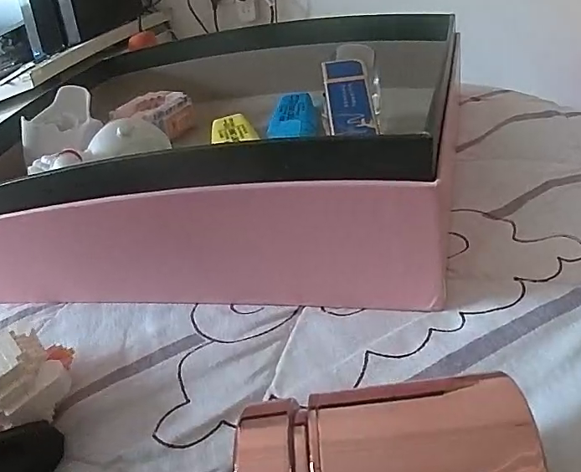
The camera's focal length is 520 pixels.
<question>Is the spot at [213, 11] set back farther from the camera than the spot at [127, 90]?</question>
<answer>Yes.</answer>
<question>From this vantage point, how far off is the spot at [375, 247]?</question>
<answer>Its depth is about 14.9 cm.</answer>
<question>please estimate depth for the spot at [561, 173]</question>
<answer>It's 21.7 cm away.</answer>
